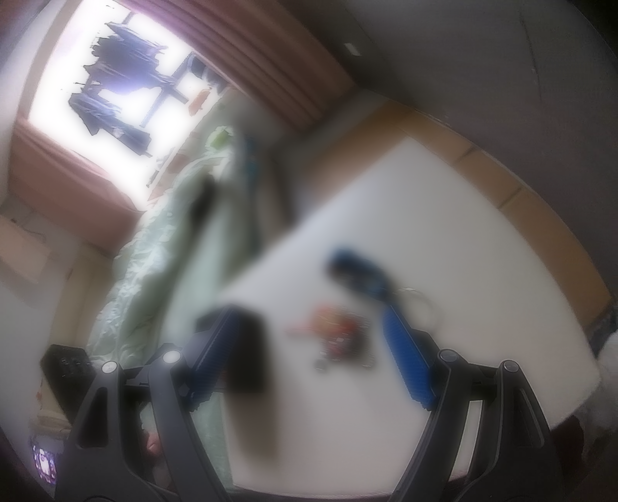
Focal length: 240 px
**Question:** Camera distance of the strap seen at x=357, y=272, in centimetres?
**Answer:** 24.6 centimeters

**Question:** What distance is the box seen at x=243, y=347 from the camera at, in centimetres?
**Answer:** 27.6 centimeters

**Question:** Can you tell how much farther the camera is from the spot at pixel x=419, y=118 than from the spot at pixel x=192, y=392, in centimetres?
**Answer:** 83.5 centimeters

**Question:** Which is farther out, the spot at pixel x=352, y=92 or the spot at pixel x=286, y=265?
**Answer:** the spot at pixel x=352, y=92

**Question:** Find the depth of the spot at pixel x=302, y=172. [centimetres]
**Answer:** 135.8 centimeters

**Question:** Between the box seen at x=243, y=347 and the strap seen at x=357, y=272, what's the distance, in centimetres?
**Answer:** 17.1 centimeters

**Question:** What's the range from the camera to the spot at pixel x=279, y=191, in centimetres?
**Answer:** 142.1 centimeters

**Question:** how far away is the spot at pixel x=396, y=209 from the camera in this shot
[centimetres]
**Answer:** 25.6 centimeters

